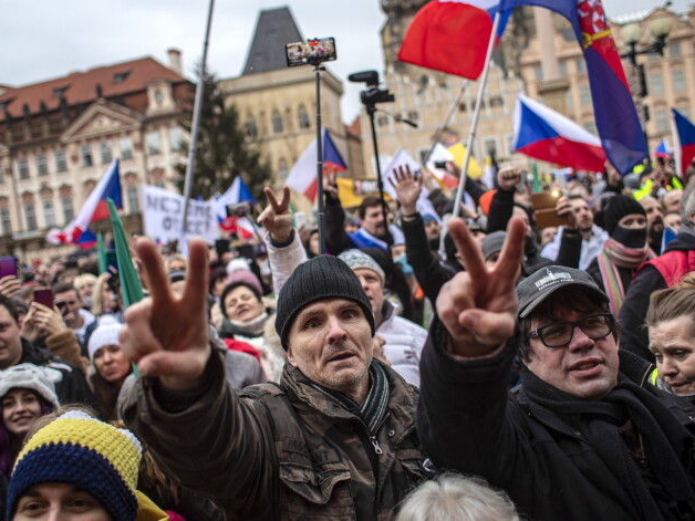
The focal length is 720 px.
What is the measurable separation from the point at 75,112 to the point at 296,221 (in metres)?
61.3

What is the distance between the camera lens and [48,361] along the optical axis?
4198mm

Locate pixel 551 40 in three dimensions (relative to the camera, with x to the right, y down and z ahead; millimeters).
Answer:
(8166, -8808, 28559)

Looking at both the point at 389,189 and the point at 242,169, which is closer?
the point at 389,189

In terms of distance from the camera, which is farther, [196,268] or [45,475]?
[45,475]

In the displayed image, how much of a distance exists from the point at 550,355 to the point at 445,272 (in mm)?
2319

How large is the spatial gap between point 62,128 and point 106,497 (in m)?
64.7

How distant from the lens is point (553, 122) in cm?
714

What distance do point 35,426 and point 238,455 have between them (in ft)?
3.57

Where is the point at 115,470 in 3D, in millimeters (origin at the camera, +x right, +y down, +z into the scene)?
(-730, 663, 2258)

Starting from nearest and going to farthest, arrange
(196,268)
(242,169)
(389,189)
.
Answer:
1. (196,268)
2. (389,189)
3. (242,169)

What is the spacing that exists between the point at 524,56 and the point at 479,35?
61.2 metres

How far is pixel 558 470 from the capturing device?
200 centimetres

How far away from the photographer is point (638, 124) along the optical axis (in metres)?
5.50

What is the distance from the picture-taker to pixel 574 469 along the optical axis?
200 centimetres

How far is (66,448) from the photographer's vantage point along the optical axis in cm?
220

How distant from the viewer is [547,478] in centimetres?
201

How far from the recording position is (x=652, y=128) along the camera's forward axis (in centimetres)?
6620

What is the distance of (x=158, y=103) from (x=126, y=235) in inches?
2282

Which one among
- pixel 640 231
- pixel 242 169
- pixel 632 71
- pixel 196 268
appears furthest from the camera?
pixel 242 169

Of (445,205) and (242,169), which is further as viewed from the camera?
(242,169)

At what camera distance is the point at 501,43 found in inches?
2637

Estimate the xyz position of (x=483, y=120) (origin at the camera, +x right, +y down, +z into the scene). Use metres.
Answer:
(11.06, -11.47, 58.31)
